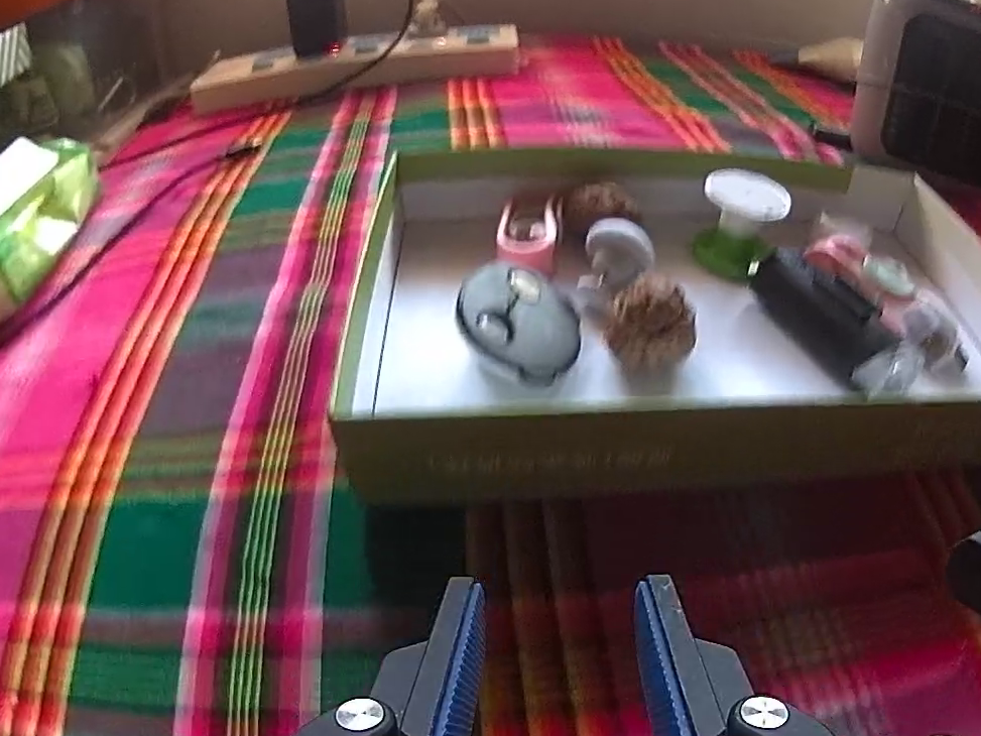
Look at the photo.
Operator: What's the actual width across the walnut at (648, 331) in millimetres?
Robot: 27 mm.
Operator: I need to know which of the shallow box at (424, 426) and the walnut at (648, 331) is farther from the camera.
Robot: The walnut.
